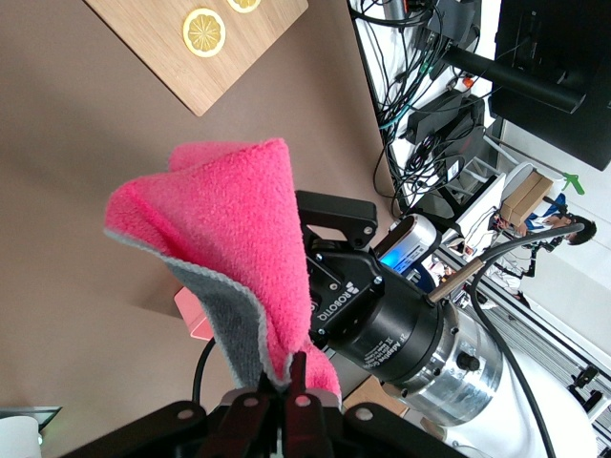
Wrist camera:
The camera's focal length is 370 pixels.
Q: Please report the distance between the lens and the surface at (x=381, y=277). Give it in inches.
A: Around 10.4in.
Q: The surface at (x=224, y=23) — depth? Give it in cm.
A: The camera is 49.9cm from the surface at (x=224, y=23).
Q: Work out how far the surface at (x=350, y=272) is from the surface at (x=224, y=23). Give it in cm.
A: They're about 41.9cm apart.
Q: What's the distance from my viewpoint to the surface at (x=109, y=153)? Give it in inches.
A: That's 20.3in.
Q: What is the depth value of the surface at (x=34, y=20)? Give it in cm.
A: Around 38.4cm.
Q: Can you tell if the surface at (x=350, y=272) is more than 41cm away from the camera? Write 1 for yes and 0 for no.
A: 0
